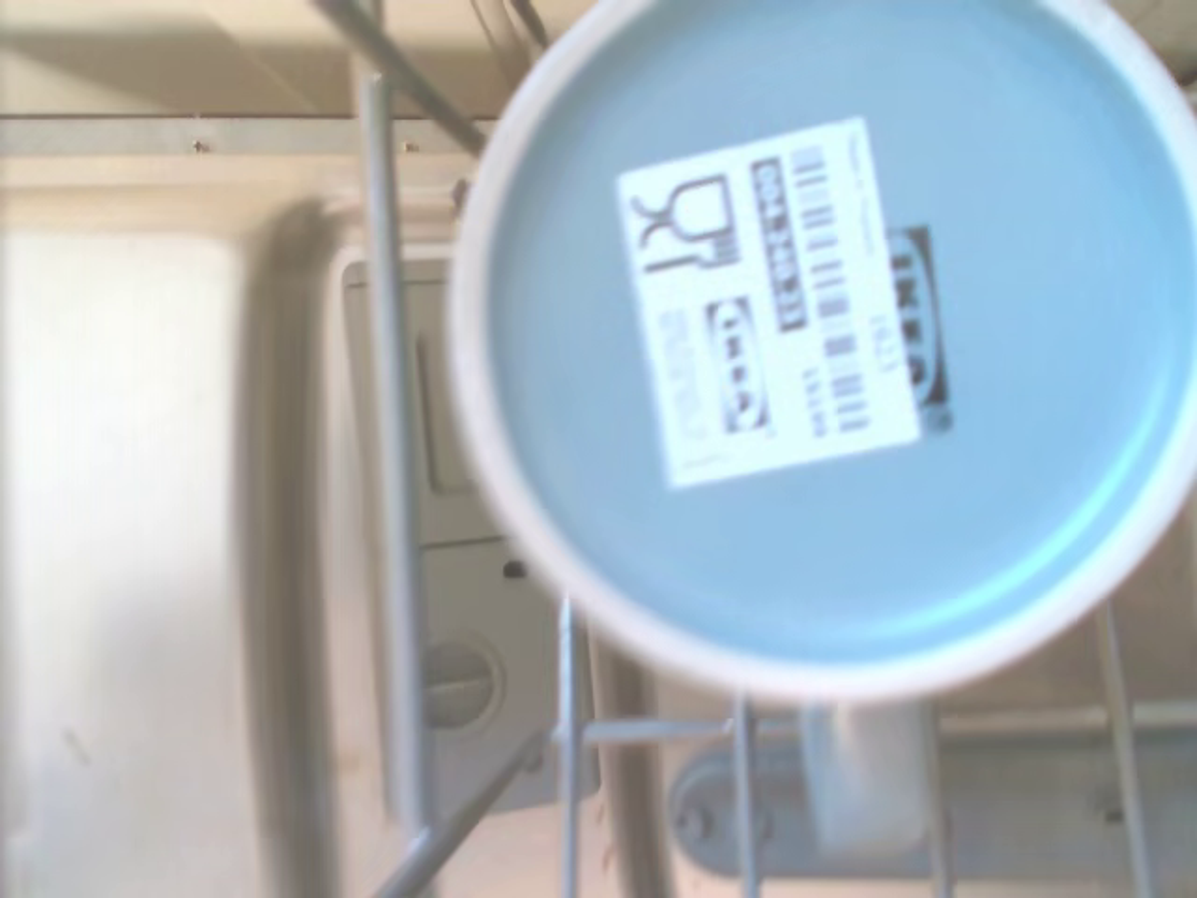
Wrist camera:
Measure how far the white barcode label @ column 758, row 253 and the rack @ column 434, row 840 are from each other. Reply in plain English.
9.0 centimetres or so.
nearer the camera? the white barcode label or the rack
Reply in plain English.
Pretty sure it's the white barcode label.
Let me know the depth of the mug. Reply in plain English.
11.5 centimetres or so.
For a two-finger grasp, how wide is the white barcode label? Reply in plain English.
That'd be about 2.6 centimetres.
